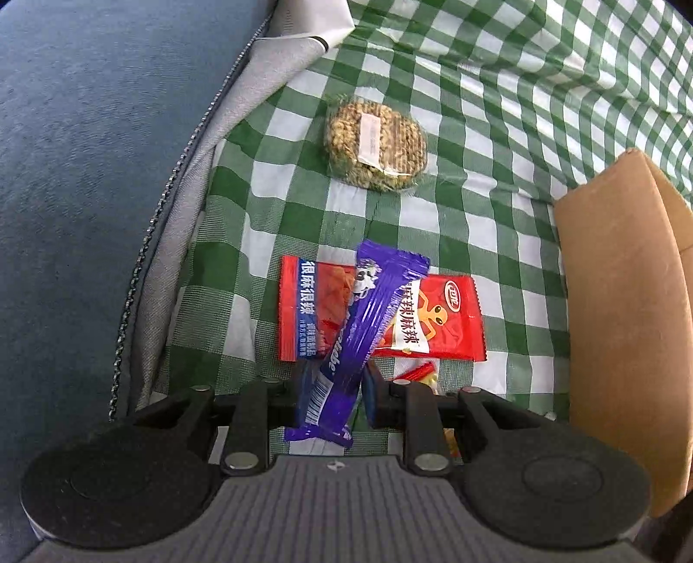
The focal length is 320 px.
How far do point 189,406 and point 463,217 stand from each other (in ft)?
0.798

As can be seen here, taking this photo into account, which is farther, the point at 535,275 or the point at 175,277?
the point at 535,275

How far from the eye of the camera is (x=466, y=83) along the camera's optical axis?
318 millimetres

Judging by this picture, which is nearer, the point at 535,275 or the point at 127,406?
the point at 127,406

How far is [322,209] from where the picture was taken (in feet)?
0.722

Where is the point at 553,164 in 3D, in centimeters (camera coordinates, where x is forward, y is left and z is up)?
(31.7, -27.1, 15.7)

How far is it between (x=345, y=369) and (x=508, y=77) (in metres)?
0.449

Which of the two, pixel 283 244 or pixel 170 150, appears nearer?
pixel 170 150

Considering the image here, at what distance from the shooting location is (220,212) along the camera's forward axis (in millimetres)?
174

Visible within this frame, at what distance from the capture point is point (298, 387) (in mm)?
103

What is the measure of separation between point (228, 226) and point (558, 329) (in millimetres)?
285

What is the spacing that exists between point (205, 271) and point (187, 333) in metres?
0.034

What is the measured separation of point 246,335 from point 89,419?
9.1cm

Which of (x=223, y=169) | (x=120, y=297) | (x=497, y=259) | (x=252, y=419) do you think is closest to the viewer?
(x=252, y=419)

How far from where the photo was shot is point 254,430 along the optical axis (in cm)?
7.0

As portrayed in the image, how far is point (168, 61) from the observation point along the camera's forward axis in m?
0.114

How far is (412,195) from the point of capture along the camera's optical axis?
0.242 m

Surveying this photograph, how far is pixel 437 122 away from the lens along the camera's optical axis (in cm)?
27.6

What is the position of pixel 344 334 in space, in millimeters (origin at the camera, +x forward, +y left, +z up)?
(139, -3, -20)

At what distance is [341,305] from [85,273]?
0.140 m

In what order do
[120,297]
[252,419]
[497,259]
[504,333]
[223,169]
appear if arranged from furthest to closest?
[497,259] > [504,333] > [223,169] > [120,297] > [252,419]

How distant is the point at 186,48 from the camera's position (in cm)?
12.6

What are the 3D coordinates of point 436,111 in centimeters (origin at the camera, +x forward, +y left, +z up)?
(28.0, -10.0, 18.1)
